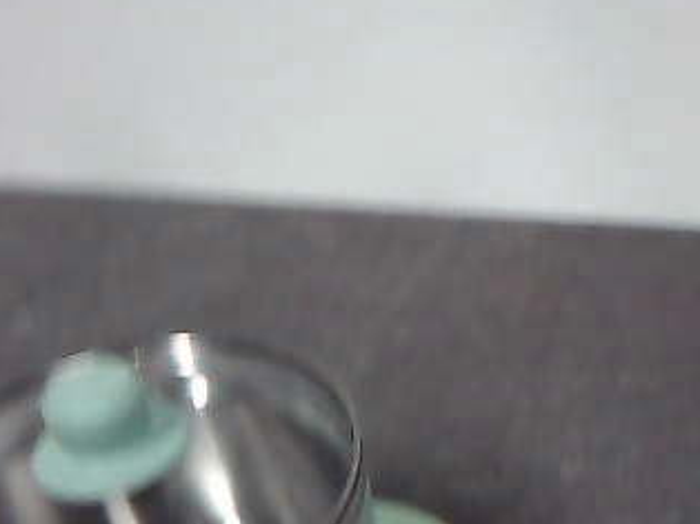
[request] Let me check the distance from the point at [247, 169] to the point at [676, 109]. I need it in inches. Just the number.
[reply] 14.3
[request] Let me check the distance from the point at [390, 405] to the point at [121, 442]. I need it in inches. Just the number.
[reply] 11.5
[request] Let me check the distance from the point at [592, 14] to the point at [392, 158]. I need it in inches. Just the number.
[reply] 7.9
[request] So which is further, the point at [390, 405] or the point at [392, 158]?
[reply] point at [392, 158]
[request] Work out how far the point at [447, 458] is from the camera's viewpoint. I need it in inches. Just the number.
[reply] 21.7
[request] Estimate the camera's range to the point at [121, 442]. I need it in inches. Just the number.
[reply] 12.8
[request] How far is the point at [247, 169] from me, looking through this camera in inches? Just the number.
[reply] 34.4
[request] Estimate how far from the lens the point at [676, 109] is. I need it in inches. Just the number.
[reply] 27.6
